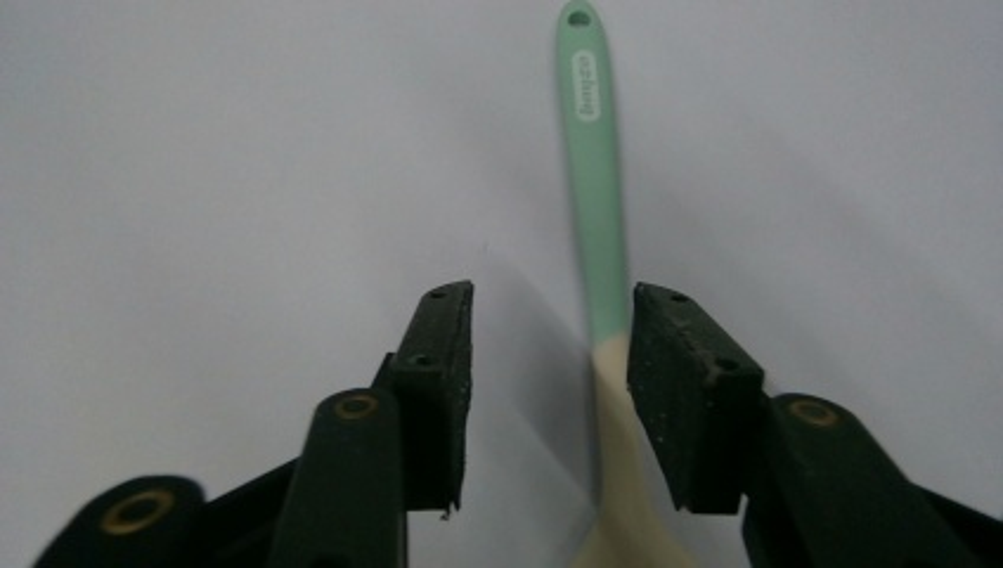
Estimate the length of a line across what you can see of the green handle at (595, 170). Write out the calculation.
Real size ≈ 1.4 cm
Opposite edges: (571, 173), (618, 169)
Size in pixels = √((618 − 571)² + (173 − 169)²) = 47 px
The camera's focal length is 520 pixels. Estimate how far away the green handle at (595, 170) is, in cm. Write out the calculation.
Distance = focal length × real size / size in pixels = 520 × 1.4 / 47 = 15.5 cm
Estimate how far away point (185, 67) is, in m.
0.169
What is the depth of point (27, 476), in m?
0.142
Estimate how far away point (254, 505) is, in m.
0.063
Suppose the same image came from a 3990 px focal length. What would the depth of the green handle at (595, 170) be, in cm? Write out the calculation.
Distance = focal length × real size / size in pixels = 3990 × 1.4 / 47 = 118.9 cm
